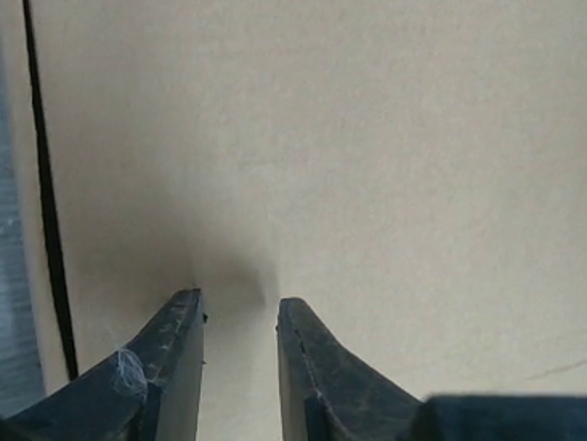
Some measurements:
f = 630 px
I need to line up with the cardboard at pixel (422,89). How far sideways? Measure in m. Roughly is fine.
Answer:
My estimate is 0.05 metres to the right.
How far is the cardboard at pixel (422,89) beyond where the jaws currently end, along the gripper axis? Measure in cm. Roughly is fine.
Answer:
Roughly 5 centimetres ahead of the tips.
